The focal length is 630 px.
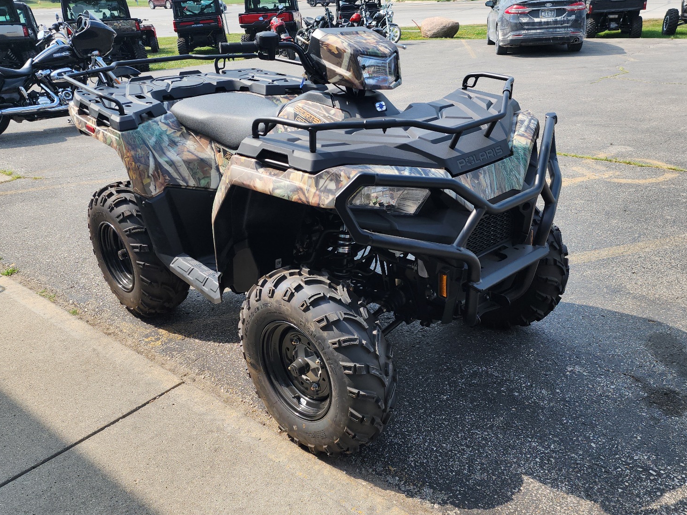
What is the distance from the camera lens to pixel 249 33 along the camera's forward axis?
66.6 feet

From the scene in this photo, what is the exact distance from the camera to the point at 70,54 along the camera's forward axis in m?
9.56

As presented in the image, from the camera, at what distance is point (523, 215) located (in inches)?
107

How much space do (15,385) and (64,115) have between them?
316 inches

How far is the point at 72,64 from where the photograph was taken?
978cm

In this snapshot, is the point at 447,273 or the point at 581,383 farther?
the point at 581,383

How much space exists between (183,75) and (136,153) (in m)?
0.92

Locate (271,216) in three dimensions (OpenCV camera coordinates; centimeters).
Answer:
(-34, -20, 301)

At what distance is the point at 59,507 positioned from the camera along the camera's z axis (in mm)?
2504

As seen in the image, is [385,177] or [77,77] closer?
[385,177]

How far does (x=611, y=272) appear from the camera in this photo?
4.27 m

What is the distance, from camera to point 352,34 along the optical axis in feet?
9.14

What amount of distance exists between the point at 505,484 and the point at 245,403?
131 centimetres

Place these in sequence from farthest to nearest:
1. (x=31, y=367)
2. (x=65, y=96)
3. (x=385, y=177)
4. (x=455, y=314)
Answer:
(x=65, y=96) → (x=31, y=367) → (x=455, y=314) → (x=385, y=177)

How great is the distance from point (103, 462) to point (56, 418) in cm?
49

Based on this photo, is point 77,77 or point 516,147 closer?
point 516,147

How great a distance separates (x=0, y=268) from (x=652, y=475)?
464 cm

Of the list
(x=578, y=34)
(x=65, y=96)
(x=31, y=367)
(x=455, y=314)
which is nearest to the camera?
(x=455, y=314)

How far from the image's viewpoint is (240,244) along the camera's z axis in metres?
3.06

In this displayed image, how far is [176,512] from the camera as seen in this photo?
2435mm

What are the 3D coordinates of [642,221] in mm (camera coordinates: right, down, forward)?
(2444, -291, 5069)

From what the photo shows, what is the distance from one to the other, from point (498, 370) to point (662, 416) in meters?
0.78

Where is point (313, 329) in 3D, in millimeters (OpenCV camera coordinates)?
(-112, 271, 2387)
